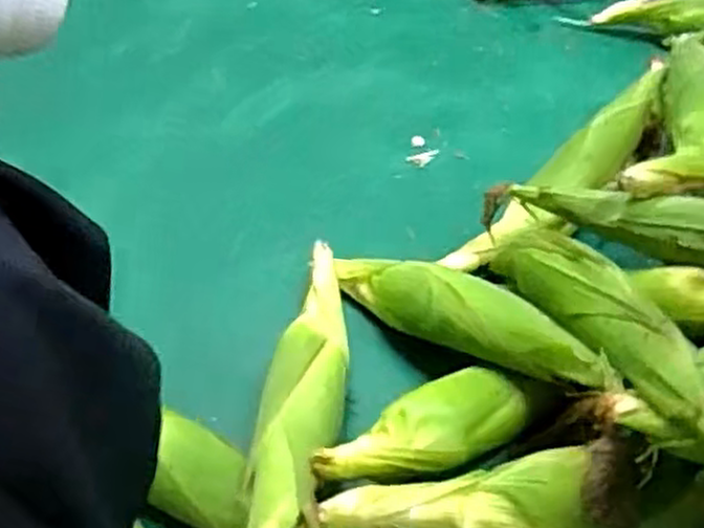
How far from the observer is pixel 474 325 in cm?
63.3

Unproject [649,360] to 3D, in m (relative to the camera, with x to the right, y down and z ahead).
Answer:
(0.193, 0.063, 0.528)

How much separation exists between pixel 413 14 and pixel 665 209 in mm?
529

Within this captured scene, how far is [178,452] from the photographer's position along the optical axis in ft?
1.935

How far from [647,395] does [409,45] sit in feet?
2.046

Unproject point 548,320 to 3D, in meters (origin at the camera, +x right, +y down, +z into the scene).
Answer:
(0.144, 0.041, 0.597)

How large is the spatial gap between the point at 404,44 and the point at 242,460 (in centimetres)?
60.6

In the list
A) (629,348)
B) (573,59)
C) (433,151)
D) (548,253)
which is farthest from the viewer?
(573,59)

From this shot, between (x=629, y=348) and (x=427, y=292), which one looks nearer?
(x=629, y=348)

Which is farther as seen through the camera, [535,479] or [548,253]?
[548,253]

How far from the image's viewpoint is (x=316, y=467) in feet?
1.805

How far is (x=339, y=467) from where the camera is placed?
563 millimetres

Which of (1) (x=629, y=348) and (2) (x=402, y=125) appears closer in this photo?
(1) (x=629, y=348)

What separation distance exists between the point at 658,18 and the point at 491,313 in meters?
0.579

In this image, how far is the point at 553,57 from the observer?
1.030 metres

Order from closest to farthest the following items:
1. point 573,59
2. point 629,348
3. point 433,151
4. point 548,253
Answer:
1. point 629,348
2. point 548,253
3. point 433,151
4. point 573,59

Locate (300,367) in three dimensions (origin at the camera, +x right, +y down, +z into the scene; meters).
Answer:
(-0.040, 0.080, 0.633)

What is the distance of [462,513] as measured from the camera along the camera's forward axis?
0.556m

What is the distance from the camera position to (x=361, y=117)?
94.3cm

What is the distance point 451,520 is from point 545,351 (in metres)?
0.137

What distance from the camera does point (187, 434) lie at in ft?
1.980

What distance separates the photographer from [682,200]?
0.648 meters

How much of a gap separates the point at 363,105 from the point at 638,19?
15.08 inches
